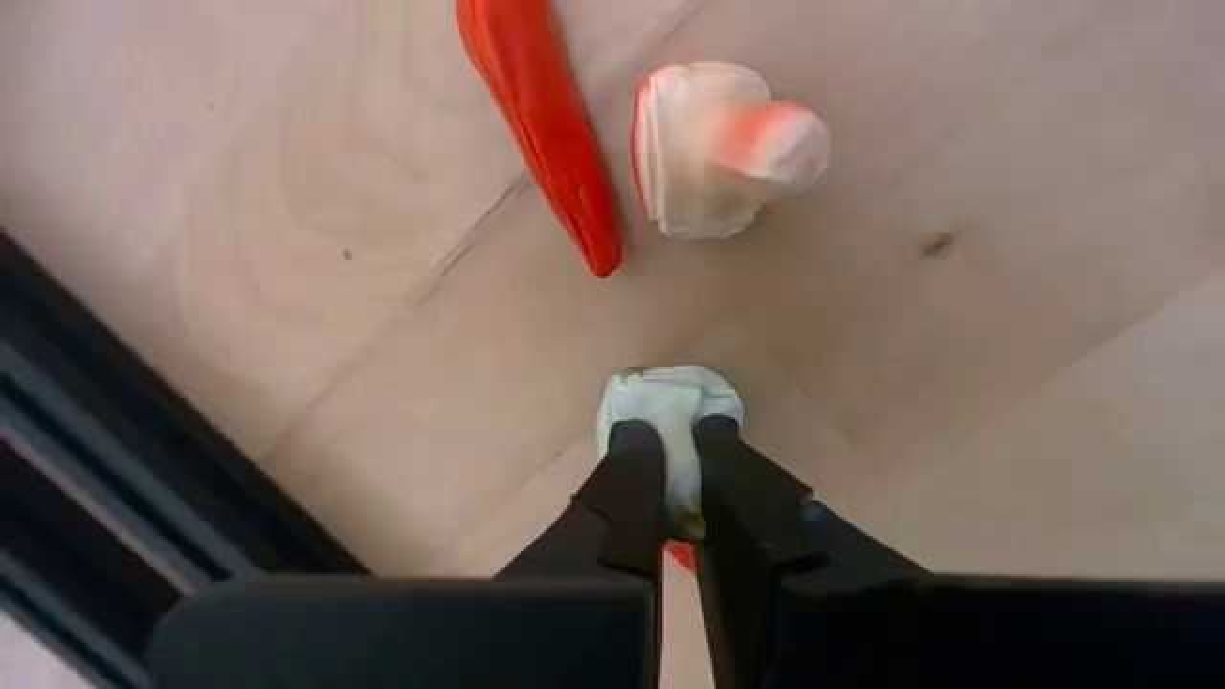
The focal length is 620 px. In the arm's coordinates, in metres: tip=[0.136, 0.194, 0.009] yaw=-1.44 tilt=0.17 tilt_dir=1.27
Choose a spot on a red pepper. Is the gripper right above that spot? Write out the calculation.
Red pepper: pixel (542, 117)
Spot straight below the gripper: (681, 421)
Error right in the image ≈ -0.024 m
Error up in the image ≈ 0.058 m
Image right, in the arm's axes = (cos(yaw), sin(yaw)) = (cos(-1.44), sin(-1.44)) = (0.130, -0.991)
Image up, in the arm's axes = (-sin(yaw), cos(yaw)) = (0.991, 0.130)
Move = error right × image right + error up × image up = -0.024 × (0.130, -0.991) + 0.058 × (0.991, 0.130) = (0.054, 0.031) m
Goal = tip + move = (0.136, 0.194) + (0.054, 0.031) = (0.190, 0.225) m
Distance to move = √(0.054² + 0.031²) = 0.062 m
Lined up (within 0.02 m)? 0.062 ≥ 0.02, so no
